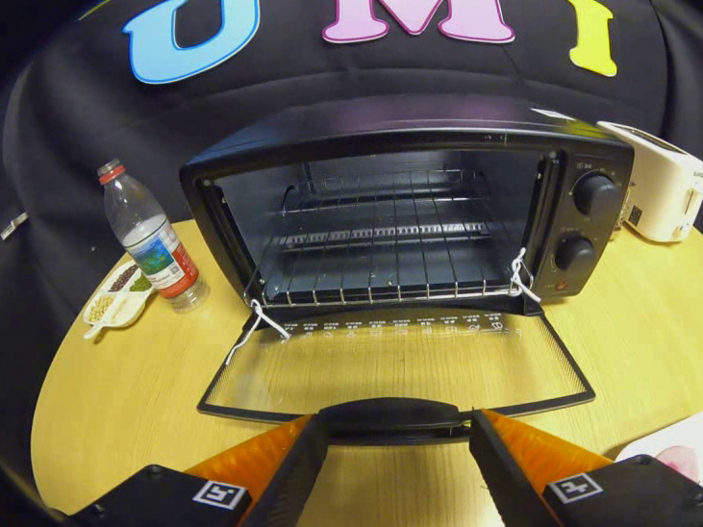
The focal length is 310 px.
Q1. Could you tell me how far apart the black toaster oven at column 584, row 216 and the spot at pixel column 186, row 224 really are? Measure in centimetres. Say it as you would aloud.
A1. seventy-four centimetres

Q2. I need to know if the black toaster oven at column 584, row 216 is closer than 30 centimetres to the camera. Return a boolean.
A2. true

Q3. depth of the spot at pixel column 178, row 168
Measure in centimetres. Say it as you would aloud.
A3. fifty-eight centimetres

Q4. How far away does the spot at pixel column 557, row 179 sit from the point where this was shot? Measure in centimetres. Say it as you would aloud.
A4. seventeen centimetres

